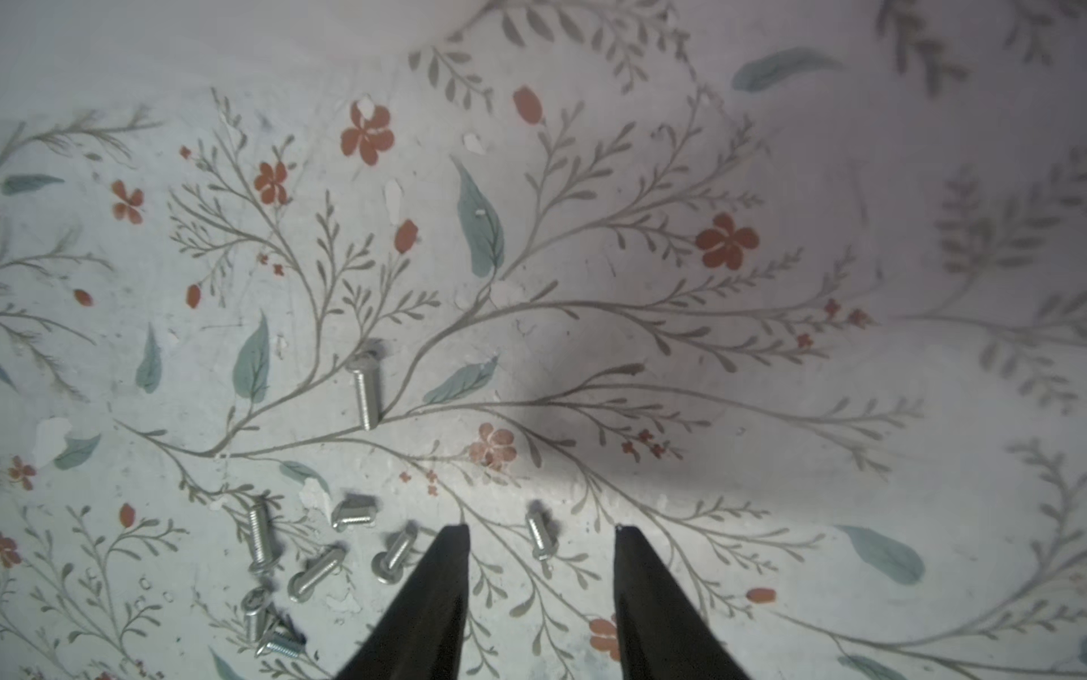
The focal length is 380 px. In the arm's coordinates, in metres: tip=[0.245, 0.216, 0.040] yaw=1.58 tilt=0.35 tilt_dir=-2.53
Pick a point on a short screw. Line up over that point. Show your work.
Short screw: at (538, 527)
Where the gripper would land: (558, 485)
Offset right in the picture ~ -0.005 m
Offset up in the picture ~ -0.012 m
Picture right, in the arm's axes = (cos(yaw), sin(yaw)) = (cos(1.58), sin(1.58)) = (-0.009, 1.000)
Picture up, in the arm's axes = (-sin(yaw), cos(yaw)) = (-1.000, -0.009)
Move = offset right * picture right + offset up * picture up = -0.005 * (-0.009, 1.000) + (-0.012) * (-1.000, -0.009) = (0.012, -0.005) m
Goal = tip + move = (0.245, 0.216) + (0.012, -0.005) = (0.257, 0.211) m
Distance to move = sqrt(0.012**2 + (-0.005)**2) = 0.013 m
Already lined up (within 0.02 m)? 0.013 < 0.02, so yes
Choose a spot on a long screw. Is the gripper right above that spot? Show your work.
Long screw: at (262, 551)
Where the gripper would land: (558, 485)
Offset right in the picture ~ -0.111 m
Offset up in the picture ~ -0.035 m
Picture right, in the arm's axes = (cos(yaw), sin(yaw)) = (cos(1.58), sin(1.58)) = (-0.009, 1.000)
Picture up, in the arm's axes = (-sin(yaw), cos(yaw)) = (-1.000, -0.009)
Move = offset right * picture right + offset up * picture up = -0.111 * (-0.009, 1.000) + (-0.035) * (-1.000, -0.009) = (0.036, -0.111) m
Goal = tip + move = (0.245, 0.216) + (0.036, -0.111) = (0.281, 0.105) m
Distance to move = sqrt(0.036**2 + (-0.111)**2) = 0.117 m
Lined up (within 0.02 m)? 0.117 >= 0.02, so no
